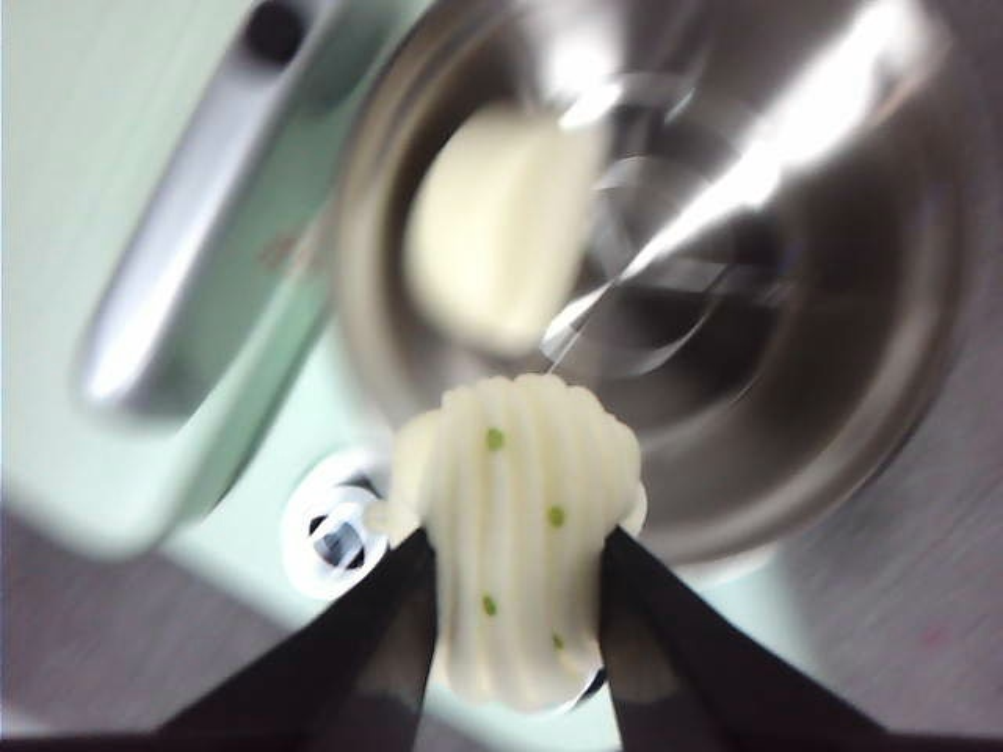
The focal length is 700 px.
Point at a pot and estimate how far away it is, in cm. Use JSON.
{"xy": [659, 282], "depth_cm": 22.3}
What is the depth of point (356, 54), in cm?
21.0
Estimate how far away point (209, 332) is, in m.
0.224
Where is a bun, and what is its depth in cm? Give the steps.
Pixel: (516, 531)
Endpoints: (455, 694), (547, 375)
Apparent span = √((547 - 455)² + (694 - 375)²) = 332 px
Actual span ≈ 5.5 cm
Depth = focal length × actual span / apparent span = 700 × 5.5 / 332 = 11.6 cm
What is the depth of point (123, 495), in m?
0.238
